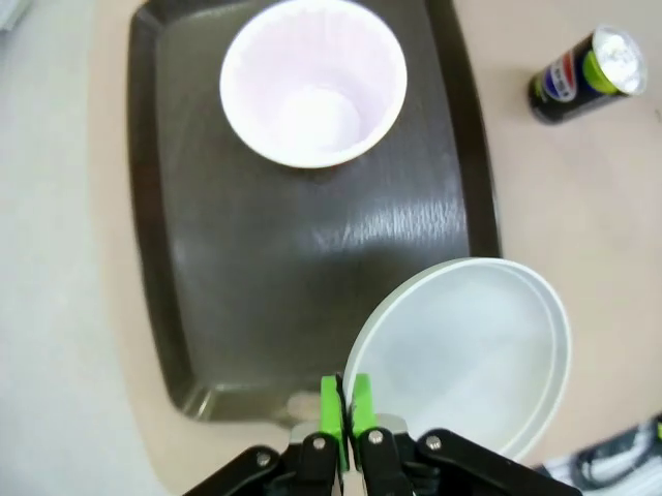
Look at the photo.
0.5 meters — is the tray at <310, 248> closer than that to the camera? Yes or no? Yes.
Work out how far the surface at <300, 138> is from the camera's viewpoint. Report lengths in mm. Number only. 282
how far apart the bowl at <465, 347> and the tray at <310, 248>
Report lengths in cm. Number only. 16.4
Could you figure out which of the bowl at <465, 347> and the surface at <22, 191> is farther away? surface at <22, 191>
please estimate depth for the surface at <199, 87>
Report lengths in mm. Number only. 275
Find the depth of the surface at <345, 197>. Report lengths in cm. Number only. 29.0
